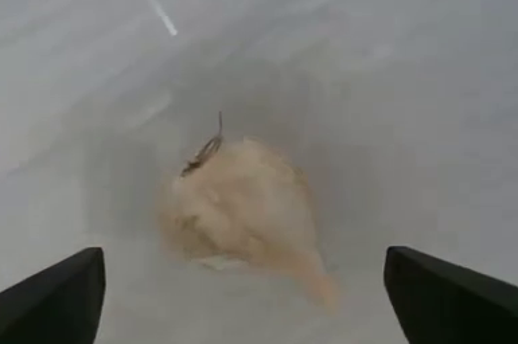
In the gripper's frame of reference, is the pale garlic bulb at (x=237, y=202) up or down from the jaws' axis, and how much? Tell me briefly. The pale garlic bulb at (x=237, y=202) is 0.012 m up.
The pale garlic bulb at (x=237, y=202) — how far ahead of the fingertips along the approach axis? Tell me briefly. The pale garlic bulb at (x=237, y=202) is 0.019 m ahead.
